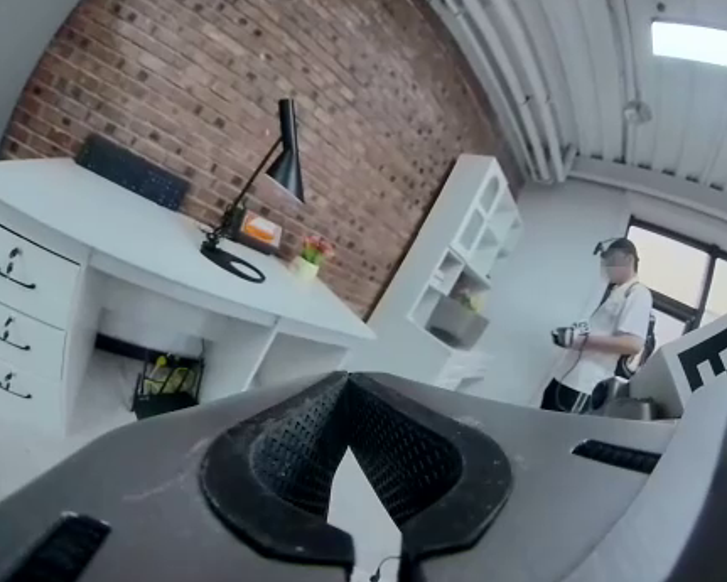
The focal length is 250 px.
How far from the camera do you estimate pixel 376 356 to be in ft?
5.107

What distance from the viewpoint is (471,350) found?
1.509 m

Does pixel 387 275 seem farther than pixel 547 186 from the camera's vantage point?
No

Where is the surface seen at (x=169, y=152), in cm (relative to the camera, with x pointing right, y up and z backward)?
(-72.3, 49.5, -70.5)

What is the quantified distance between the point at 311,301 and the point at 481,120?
1.840m

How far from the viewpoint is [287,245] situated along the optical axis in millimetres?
1186

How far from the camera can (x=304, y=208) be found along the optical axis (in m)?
1.144

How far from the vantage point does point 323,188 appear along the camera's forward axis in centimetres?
115.1

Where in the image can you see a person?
(603, 333)

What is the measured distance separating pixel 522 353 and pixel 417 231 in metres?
1.381

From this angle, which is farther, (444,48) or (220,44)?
(444,48)

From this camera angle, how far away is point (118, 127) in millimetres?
551

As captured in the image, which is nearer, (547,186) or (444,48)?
(444,48)

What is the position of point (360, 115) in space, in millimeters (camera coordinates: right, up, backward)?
(-4, 855, -1069)

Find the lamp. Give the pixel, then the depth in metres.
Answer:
[289, 166], 0.622 metres

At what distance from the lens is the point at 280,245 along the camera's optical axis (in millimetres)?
1161

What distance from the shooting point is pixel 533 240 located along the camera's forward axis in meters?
2.162

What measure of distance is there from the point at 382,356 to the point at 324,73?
5.010 ft

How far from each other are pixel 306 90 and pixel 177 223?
773mm
